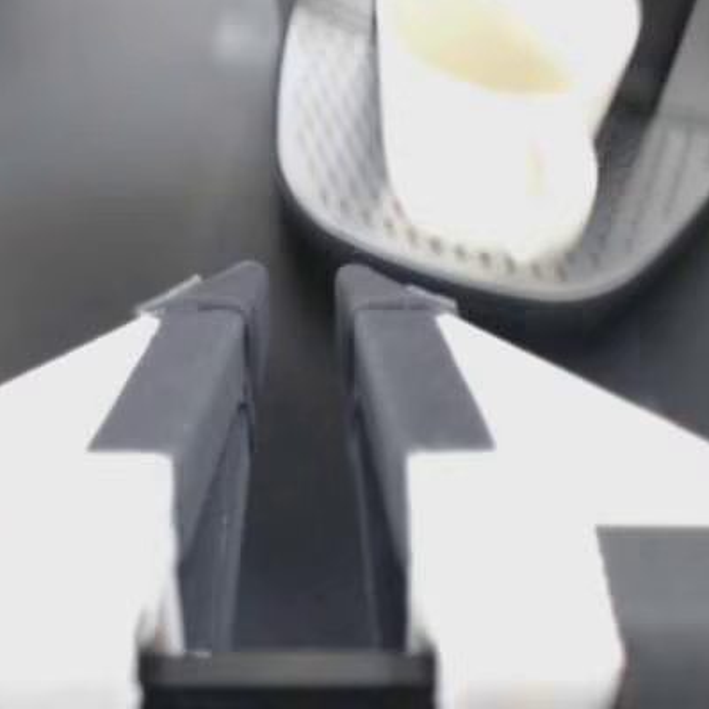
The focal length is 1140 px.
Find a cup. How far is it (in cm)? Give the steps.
Position in the image: (508, 13)
Opposite edges: (378, 46), (609, 107)
Size in pixels = sqrt((609 - 378)^2 + (107 - 46)^2) = 239 px
Real size: about 7.4 cm
Distance from the camera = focal length * real size / size in pixels = 1140 * 7.4 / 239 = 35.3 cm
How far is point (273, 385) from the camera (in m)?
0.423
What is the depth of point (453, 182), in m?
0.379
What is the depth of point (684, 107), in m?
0.431
